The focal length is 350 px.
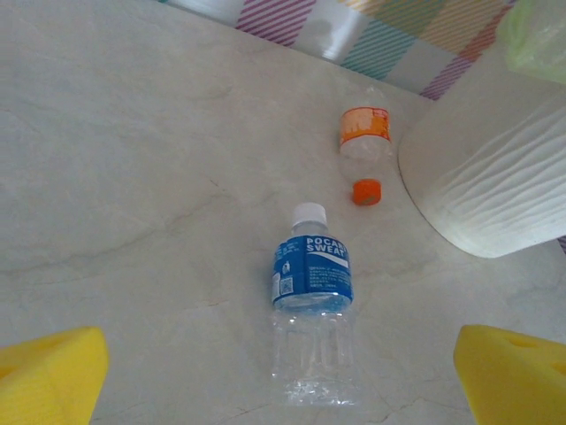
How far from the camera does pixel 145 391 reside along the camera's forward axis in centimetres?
22.5

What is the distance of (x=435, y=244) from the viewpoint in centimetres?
42.7

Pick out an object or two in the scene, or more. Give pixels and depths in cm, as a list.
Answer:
- bin [486, 186]: 37.0 cm
- orange-label bottle [363, 137]: 39.4 cm

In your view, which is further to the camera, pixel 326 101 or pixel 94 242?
pixel 326 101

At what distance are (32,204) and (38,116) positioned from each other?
0.083 m

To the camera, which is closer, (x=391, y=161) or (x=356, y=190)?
(x=356, y=190)

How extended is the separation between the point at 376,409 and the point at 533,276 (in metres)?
0.353

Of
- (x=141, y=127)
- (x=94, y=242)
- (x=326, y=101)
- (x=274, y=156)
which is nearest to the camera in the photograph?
(x=94, y=242)

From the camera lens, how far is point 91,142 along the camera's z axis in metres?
0.293

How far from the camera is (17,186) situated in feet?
0.823

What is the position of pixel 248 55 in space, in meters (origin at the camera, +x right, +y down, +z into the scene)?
(-0.038, -0.203, 0.444)

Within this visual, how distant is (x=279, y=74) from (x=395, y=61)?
216 millimetres

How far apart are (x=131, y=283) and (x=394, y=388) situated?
24.1 centimetres

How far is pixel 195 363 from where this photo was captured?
24.6cm

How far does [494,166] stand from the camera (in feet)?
1.165

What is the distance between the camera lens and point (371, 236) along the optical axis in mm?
385

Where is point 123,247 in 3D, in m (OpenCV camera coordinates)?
(-0.118, 0.026, 0.263)

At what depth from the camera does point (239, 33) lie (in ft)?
1.505
